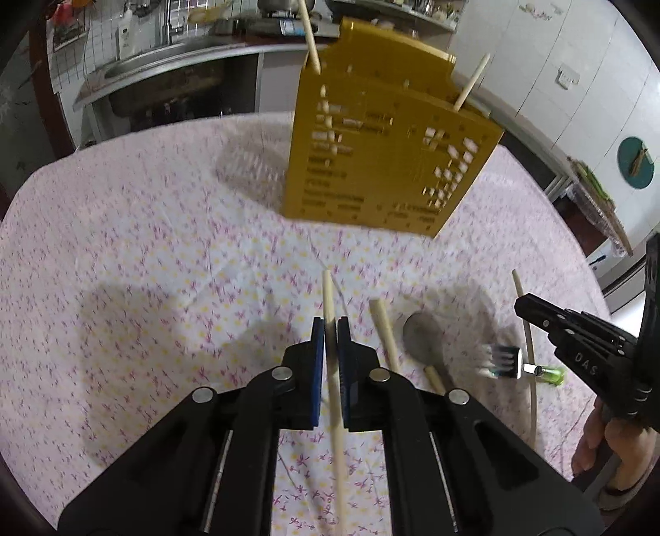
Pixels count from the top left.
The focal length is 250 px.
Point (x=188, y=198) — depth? Roughly 21 centimeters from the viewpoint.
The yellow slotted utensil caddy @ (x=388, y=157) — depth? Roughly 17 centimeters from the viewpoint.
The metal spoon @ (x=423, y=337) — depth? Roughly 18 centimeters from the viewpoint.
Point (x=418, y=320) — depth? Roughly 19 centimeters from the viewpoint.
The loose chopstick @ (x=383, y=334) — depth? Roughly 18 centimeters from the viewpoint.
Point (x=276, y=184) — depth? Roughly 24 centimeters from the viewpoint.
